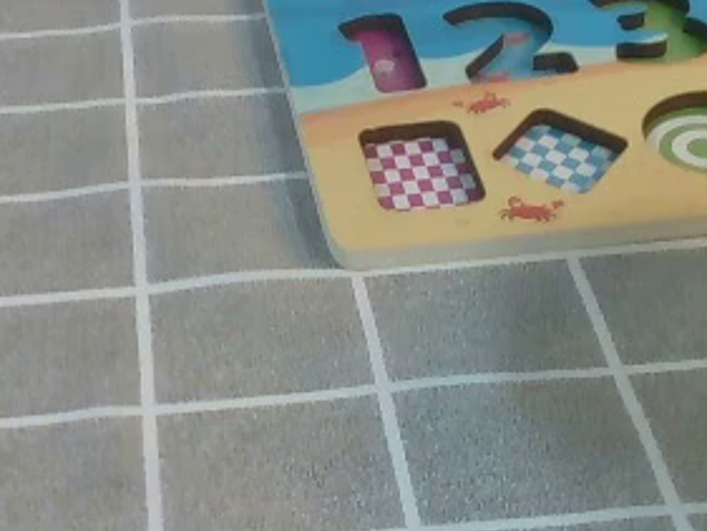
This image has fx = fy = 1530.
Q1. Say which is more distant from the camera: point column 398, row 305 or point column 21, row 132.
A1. point column 21, row 132

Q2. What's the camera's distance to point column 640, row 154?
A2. approximately 0.36 m

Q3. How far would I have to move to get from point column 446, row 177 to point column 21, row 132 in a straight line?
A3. approximately 0.11 m

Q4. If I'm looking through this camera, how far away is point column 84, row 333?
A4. approximately 0.32 m

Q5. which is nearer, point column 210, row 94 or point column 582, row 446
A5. point column 582, row 446

